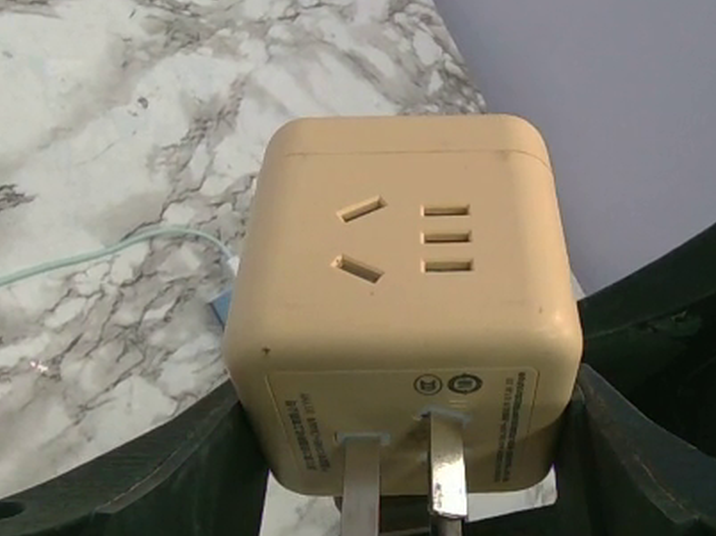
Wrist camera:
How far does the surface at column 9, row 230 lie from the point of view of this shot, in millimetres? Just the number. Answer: 354
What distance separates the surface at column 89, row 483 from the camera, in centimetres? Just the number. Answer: 8.9
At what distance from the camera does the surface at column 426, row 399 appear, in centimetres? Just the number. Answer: 11.1
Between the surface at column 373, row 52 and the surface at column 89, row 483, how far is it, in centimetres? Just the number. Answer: 61.9
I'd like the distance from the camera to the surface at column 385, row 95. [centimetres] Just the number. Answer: 64.9
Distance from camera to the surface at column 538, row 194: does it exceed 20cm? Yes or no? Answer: No
